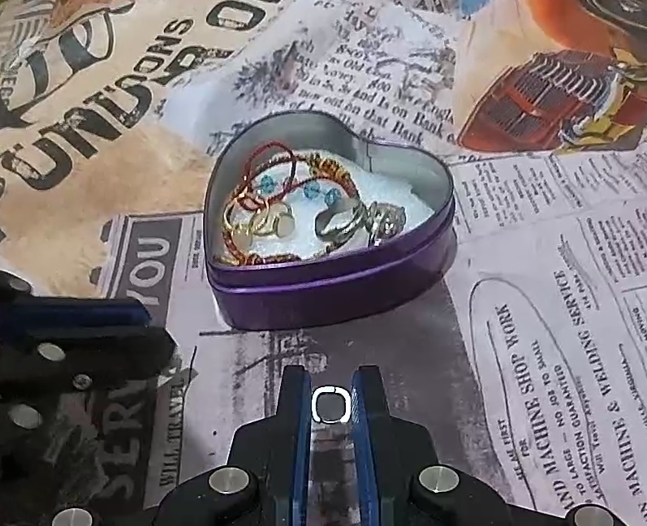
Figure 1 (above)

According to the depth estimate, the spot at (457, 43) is 29 centimetres from the camera.
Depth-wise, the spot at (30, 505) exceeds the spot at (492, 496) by 6 centimetres.
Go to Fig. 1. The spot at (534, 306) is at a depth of 18 centimetres.
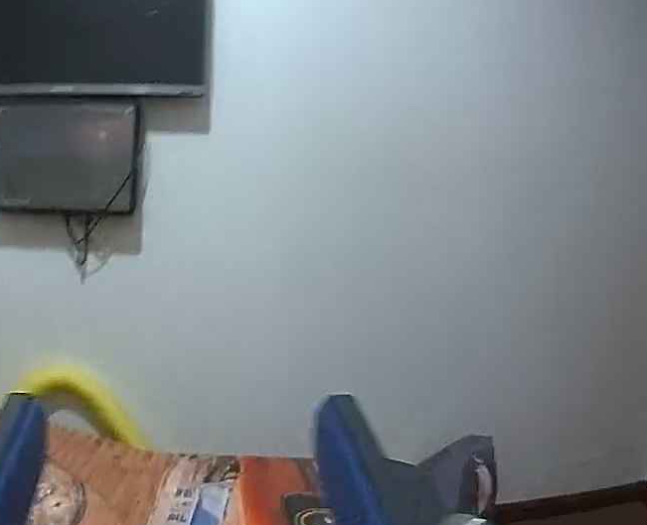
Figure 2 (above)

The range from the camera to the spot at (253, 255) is 161 centimetres.
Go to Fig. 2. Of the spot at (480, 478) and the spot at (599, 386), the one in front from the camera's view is the spot at (480, 478).
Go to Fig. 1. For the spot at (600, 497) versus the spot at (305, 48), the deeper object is the spot at (305, 48).
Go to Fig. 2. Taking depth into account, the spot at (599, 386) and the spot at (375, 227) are 99 centimetres apart.
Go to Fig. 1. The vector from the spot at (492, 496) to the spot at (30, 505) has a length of 14 centimetres.
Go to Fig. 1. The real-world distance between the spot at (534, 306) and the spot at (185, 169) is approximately 17 centimetres.
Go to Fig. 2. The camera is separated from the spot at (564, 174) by 181 centimetres.
